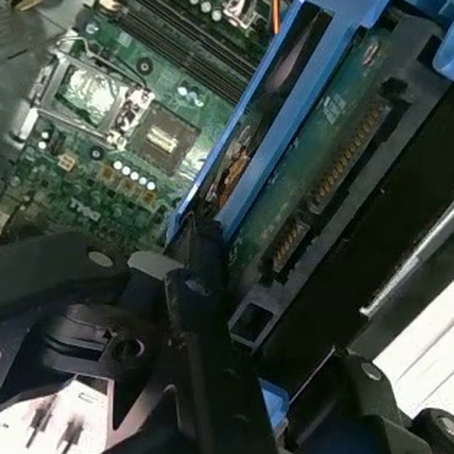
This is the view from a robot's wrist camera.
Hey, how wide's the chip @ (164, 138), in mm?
~39 millimeters

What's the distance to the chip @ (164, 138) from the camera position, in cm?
~42.8 centimeters

